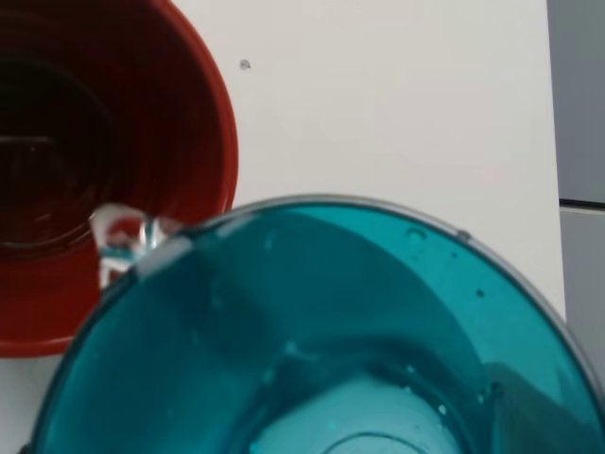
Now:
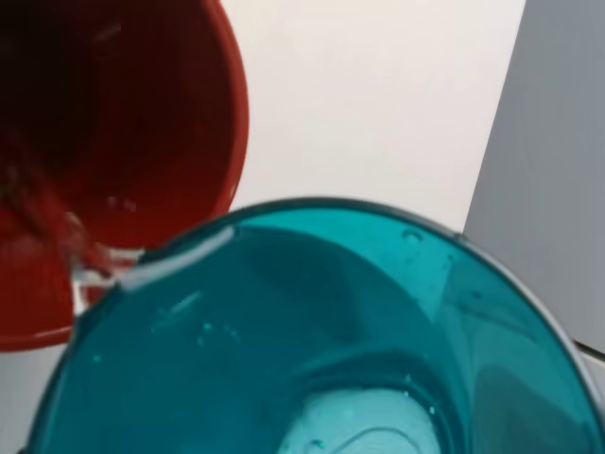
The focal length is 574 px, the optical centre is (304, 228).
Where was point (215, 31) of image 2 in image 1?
[165, 19]
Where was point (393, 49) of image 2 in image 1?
out of view
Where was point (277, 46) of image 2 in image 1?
[285, 23]
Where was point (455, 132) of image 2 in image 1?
[507, 40]
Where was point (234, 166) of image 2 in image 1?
[229, 136]
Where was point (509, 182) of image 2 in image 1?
out of view
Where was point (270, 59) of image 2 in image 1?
[282, 37]
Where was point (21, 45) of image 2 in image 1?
[54, 104]
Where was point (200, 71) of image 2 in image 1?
[176, 62]
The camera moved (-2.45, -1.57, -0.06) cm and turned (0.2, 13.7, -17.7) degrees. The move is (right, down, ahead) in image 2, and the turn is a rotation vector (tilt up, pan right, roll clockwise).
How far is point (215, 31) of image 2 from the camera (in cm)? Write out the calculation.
Same point in image 1: (165, 19)
Lens distortion: small
With the camera's turn undone = (165, 19) rotated by (-0.2, -13.7, 17.7) degrees = (89, -52)
Shift in x = 89 − 215 = -126 px
Pixels from centre = 89 − 304 = -215 px
Depth = (focal length × move right − pixels from centre × move ahead) ÷ shift = (574 × (-2.45) − (-215) × (-0.06)) ÷ (-126) = (-1406.3 − 12.9) ÷ (-126) = -1419.2 ÷ (-126) = 11.3 cm
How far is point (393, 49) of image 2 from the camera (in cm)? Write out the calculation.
Same point in image 1: out of view, so can't triangulate
Depth ≈ 24.7 cm
